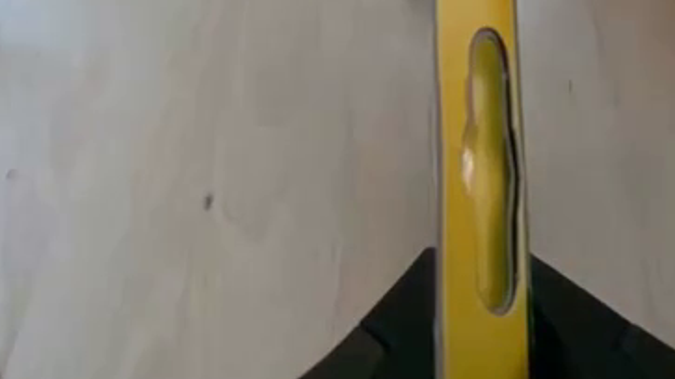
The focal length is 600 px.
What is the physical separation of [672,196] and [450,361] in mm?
161

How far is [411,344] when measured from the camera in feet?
0.227

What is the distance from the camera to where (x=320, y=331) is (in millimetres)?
181

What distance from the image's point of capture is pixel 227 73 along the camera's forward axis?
23.3 cm

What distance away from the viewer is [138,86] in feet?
0.770

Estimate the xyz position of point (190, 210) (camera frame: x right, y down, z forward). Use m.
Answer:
(-0.047, 0.007, 0.206)

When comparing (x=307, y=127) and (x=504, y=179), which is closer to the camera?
(x=504, y=179)

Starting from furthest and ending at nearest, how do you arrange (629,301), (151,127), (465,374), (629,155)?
(151,127)
(629,155)
(629,301)
(465,374)

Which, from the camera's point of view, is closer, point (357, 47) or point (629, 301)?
point (629, 301)

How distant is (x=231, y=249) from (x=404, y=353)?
137 mm

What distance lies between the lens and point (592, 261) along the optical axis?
0.587ft

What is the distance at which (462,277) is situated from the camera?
6.1 centimetres

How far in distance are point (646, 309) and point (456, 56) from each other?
138 millimetres

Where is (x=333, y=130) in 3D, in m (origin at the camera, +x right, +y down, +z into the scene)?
(-0.001, -0.021, 0.214)

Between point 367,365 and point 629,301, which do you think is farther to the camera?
point 629,301

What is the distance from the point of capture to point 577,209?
18.8 cm

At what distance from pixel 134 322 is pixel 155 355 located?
13 millimetres

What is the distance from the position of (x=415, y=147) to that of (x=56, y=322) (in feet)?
0.403

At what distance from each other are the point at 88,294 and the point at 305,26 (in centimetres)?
12.3

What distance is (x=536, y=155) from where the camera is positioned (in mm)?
199

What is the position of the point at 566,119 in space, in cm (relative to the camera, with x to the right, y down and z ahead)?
(8.1, -2.5, 20.5)

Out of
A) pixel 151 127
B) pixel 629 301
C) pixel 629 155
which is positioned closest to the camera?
pixel 629 301

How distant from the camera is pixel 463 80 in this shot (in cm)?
6.8
